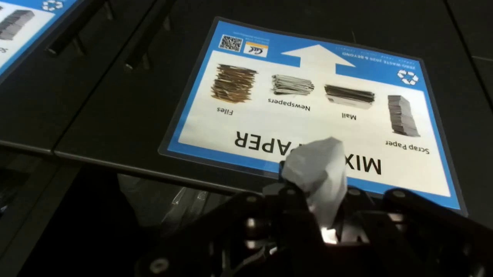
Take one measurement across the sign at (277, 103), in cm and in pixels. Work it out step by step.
Actual size ≈ 28.4 cm
Edges: (188, 86), (440, 135)
Apparent size = √((440 - 188)² + (135 - 86)²) = 257 px
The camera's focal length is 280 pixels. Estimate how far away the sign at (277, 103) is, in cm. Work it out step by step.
Distance from the camera = focal length · actual size / apparent size = 280 · 28.4 / 257 = 30.9 cm
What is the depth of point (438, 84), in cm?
36.2
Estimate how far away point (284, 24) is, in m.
0.402
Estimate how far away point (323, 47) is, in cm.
38.1
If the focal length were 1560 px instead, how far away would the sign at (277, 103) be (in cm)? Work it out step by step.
Distance from the camera = focal length · actual size / apparent size = 1560 · 28.4 / 257 = 172.4 cm
